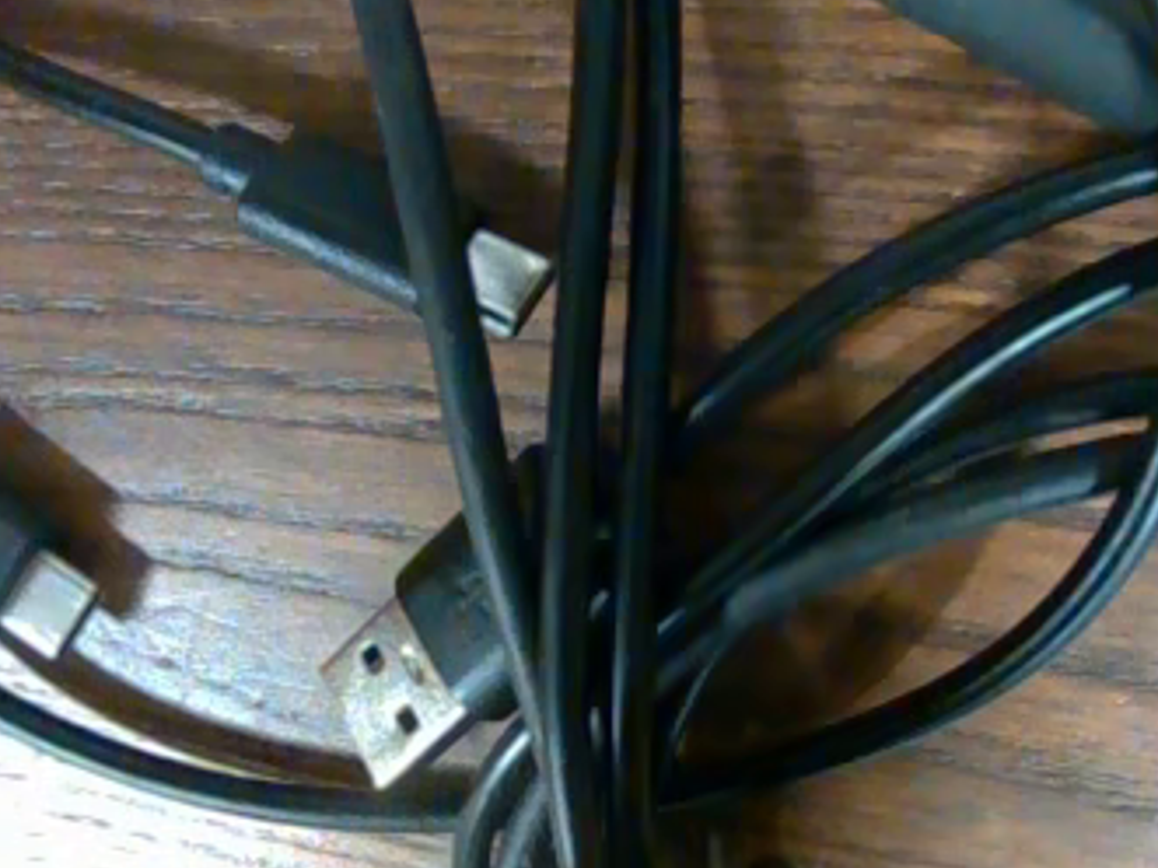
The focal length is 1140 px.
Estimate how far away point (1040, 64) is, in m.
0.075
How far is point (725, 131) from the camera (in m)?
0.087
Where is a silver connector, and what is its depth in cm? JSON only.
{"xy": [400, 708], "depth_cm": 10.0}
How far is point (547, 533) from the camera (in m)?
0.082
